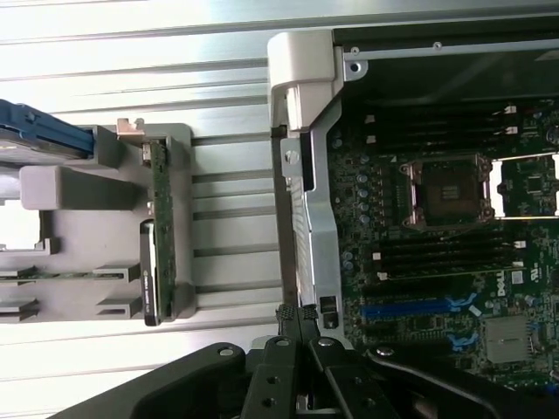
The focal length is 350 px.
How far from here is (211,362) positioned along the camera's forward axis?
3.70 inches

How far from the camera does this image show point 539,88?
32.5cm

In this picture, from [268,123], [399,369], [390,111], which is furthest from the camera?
[268,123]

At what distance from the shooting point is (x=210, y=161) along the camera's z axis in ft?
1.211

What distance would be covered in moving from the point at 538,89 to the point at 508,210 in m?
0.121

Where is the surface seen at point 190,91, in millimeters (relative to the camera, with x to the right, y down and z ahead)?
(-94, -132, 367)

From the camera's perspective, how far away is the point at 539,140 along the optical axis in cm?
35.7

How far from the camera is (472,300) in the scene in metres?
0.357

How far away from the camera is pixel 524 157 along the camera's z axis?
0.355m

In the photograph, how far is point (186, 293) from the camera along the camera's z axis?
36.0 cm

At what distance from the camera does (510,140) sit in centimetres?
35.4

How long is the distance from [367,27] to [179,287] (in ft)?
0.912

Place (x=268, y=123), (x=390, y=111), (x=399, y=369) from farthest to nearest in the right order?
(x=268, y=123)
(x=390, y=111)
(x=399, y=369)

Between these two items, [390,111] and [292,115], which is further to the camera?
[390,111]

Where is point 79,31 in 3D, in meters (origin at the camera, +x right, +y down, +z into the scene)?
(-0.214, -0.196, 0.365)

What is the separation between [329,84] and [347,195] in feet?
0.545

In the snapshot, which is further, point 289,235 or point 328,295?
point 289,235

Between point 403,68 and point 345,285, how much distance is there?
215 millimetres

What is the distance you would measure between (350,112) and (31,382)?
1.478ft

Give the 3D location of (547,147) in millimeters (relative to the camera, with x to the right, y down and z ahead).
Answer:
(282, -70, 357)

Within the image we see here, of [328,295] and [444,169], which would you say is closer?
[328,295]

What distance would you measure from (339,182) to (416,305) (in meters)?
0.152

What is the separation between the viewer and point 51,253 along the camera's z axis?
1.149 feet
